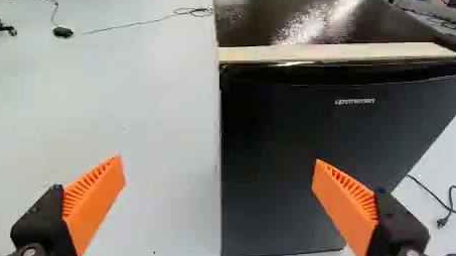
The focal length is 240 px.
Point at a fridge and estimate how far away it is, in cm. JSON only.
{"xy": [292, 131], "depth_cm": 46.2}
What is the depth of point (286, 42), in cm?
45.4
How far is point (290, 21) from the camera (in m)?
0.531
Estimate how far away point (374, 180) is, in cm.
59.4
